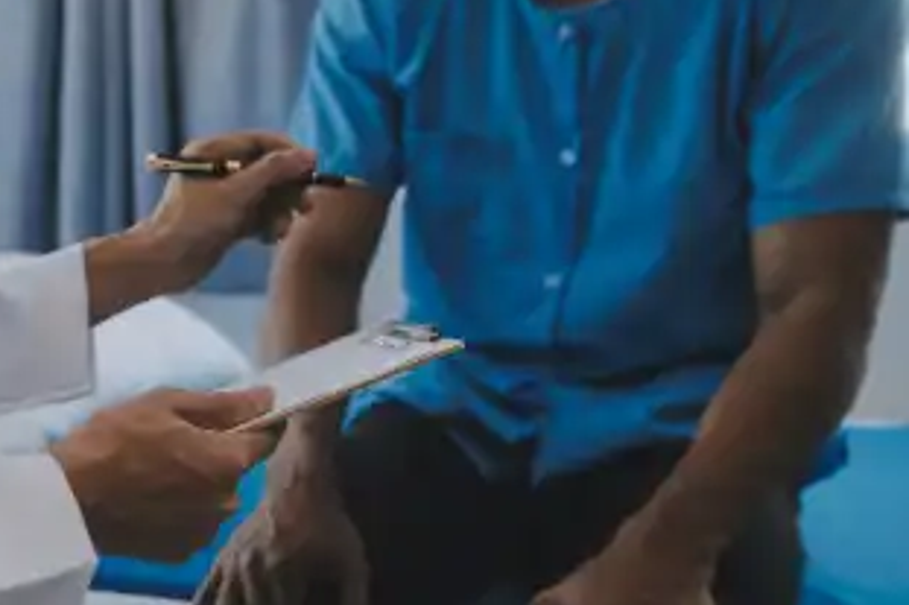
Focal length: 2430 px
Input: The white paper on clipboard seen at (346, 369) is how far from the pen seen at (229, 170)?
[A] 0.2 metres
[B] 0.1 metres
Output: A
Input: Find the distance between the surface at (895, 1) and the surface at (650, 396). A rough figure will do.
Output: 0.3 metres
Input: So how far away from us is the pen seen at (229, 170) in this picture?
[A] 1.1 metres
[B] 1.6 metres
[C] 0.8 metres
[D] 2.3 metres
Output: B
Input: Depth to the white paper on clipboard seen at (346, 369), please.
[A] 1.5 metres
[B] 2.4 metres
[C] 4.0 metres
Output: A
